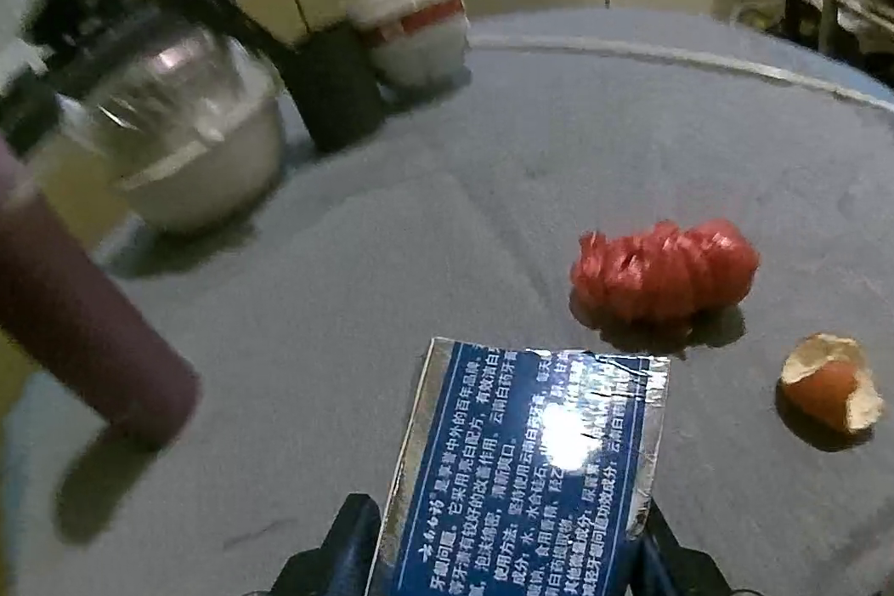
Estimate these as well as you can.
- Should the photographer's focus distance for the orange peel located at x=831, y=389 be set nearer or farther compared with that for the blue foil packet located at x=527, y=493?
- Farther.
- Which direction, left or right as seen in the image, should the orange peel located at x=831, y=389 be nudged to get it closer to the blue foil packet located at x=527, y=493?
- Left.
